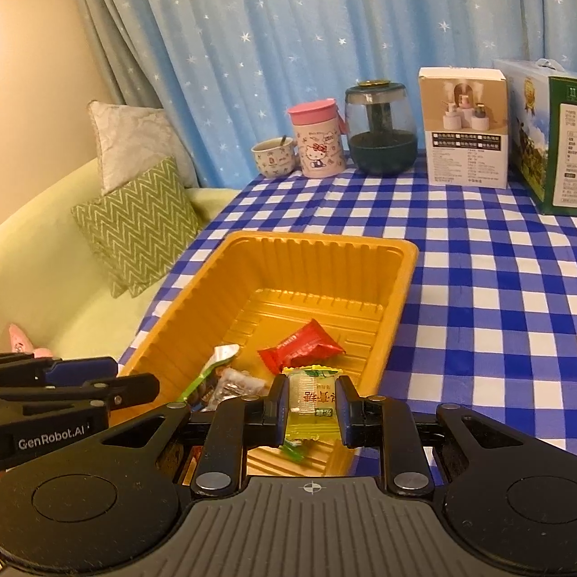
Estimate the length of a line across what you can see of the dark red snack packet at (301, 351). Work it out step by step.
True size ≈ 6.1 cm
Opposite edges: (270, 370), (328, 335)
Size in pixels = √((328 - 270)² + (370 - 335)²) = 68 px
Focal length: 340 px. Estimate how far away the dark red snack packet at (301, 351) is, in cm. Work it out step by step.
Distance = focal length · true size / size in pixels = 340 · 6.1 / 68 = 30.5 cm
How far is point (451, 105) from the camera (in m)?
0.41
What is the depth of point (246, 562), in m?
0.04
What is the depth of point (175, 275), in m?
0.47
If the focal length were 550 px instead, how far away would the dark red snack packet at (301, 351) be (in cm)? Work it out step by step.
Distance = focal length · true size / size in pixels = 550 · 6.1 / 68 = 49.3 cm
